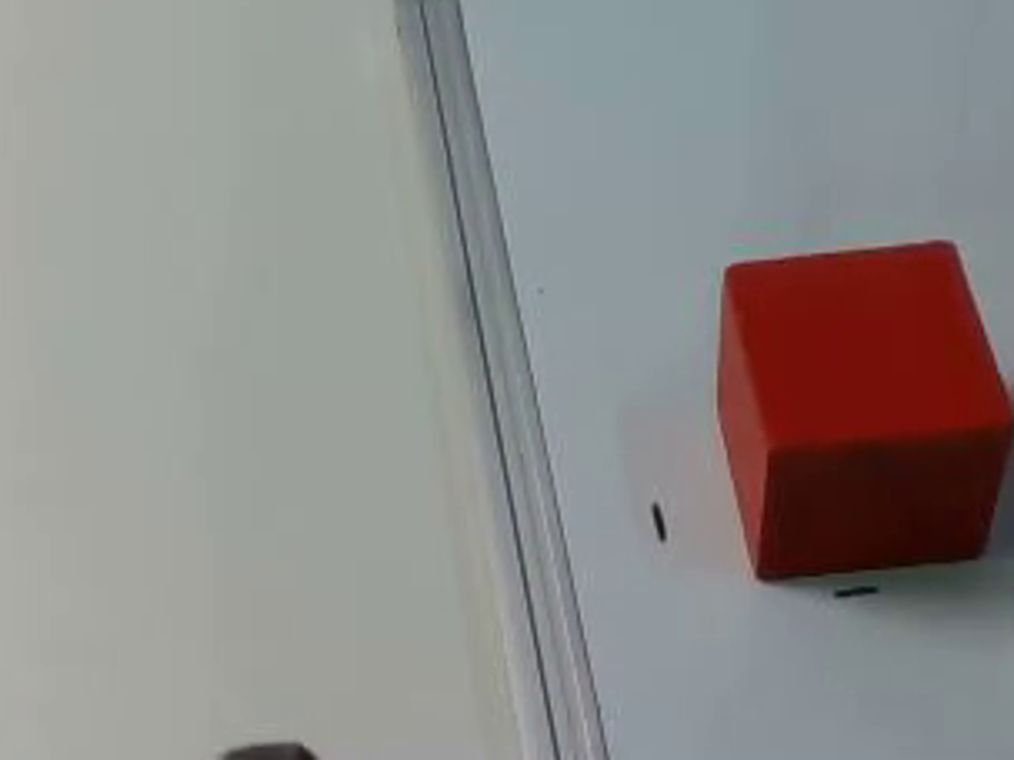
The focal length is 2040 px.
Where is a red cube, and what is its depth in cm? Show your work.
Position in the image: (865, 401)
Edges: (848, 255), (883, 566)
Size in the image = sqrt((883 - 848)^2 + (566 - 255)^2) = 313 px
Actual size: about 6.7 cm
Depth = focal length * actual size / size in the image = 2040 * 6.7 / 313 = 43.7 cm
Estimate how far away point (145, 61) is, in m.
0.575
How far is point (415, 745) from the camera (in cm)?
42.7
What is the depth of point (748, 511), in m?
0.438
